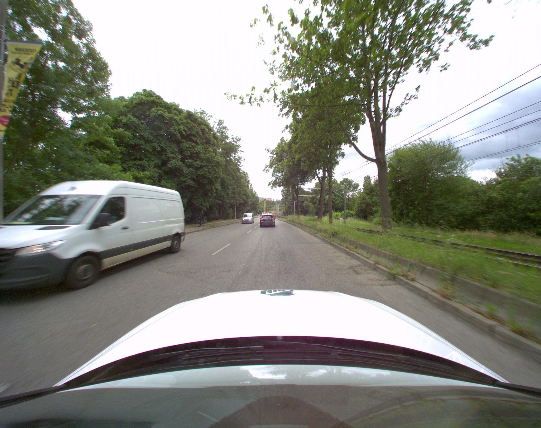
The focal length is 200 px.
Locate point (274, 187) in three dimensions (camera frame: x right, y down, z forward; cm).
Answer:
(9, -387, 3148)

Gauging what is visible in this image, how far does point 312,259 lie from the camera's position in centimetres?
682

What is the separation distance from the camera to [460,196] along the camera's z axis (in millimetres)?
23736

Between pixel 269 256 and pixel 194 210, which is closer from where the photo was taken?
pixel 269 256

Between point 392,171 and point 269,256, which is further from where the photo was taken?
point 392,171

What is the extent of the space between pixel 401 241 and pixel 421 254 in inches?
42.4

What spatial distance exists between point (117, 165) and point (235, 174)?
2748 cm

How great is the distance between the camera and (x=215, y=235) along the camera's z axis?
15358 mm

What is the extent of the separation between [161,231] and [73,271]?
9.67ft

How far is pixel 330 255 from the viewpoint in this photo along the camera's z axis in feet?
23.9

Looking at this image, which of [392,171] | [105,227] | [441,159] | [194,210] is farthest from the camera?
[194,210]

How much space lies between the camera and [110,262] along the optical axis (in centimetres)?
501

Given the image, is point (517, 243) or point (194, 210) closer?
point (517, 243)

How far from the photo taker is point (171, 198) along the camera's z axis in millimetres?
8182

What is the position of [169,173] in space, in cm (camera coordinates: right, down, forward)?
(-1206, -443, 2330)

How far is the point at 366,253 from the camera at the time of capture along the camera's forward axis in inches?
258

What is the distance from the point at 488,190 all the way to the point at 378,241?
17421 mm

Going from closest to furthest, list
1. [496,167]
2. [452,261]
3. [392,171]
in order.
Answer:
[452,261]
[496,167]
[392,171]

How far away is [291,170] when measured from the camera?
881 inches

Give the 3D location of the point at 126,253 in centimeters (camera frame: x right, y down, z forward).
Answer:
(-409, 110, 559)

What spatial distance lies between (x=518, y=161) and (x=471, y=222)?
6221mm

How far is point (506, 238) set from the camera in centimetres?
1398

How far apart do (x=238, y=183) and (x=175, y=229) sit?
3753 centimetres
